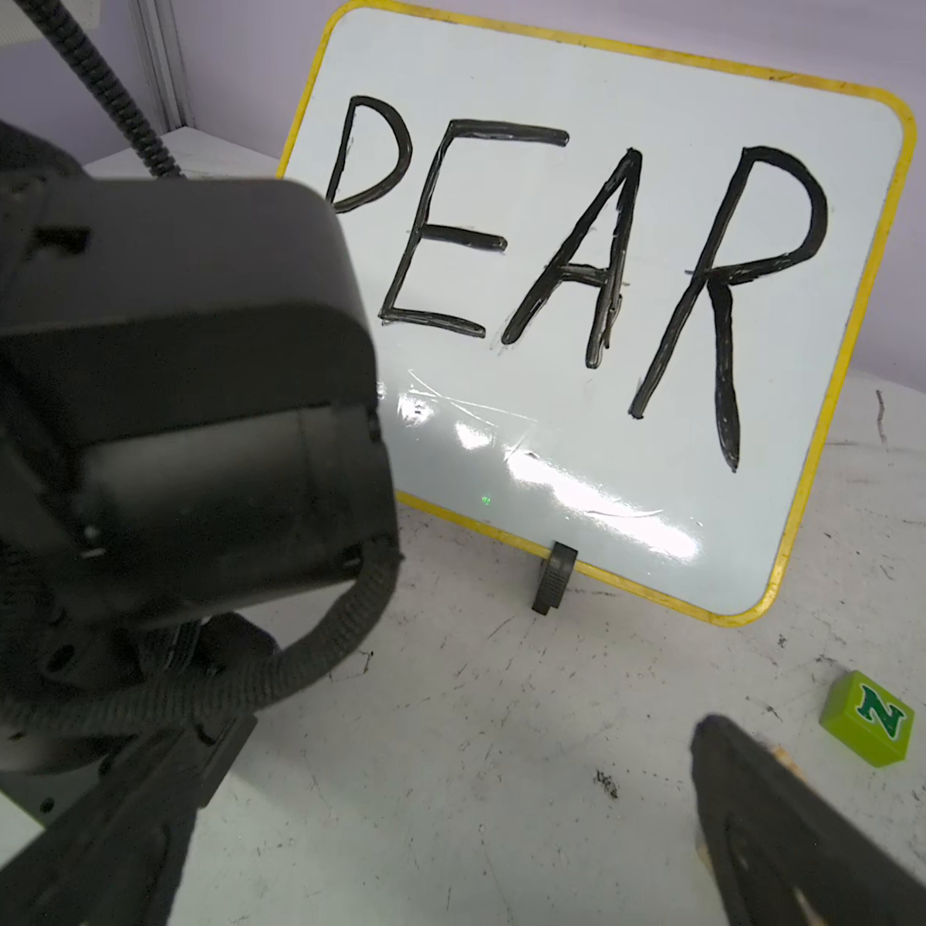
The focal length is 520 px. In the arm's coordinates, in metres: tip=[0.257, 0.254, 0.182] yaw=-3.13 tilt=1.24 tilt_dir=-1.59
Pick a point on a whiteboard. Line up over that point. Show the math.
Whiteboard: pixel (589, 496)
Where the gripper would land: (407, 886)
Offset right in the image ≈ 0.091 m
Offset up in the image ≈ 0.155 m
Image right, in the arm's axes = (cos(yaw), sin(yaw)) = (cos(-3.13), sin(-3.13)) = (-1.000, -0.012)
Image up, in the arm's axes = (-sin(yaw), cos(yaw)) = (0.012, -1.000)
Move = offset right * image right + offset up * image up = 0.091 * (-1.000, -0.012) + 0.155 * (0.012, -1.000) = (-0.089, -0.156) m
Target = tip + move = (0.257, 0.254) + (-0.089, -0.156) = (0.168, 0.098) m
Distance to move = sqrt((-0.089)^2 + (-0.156)^2) = 0.180 m
Lined up before the move (within 0.02 m)? 0.180 >= 0.02, so no
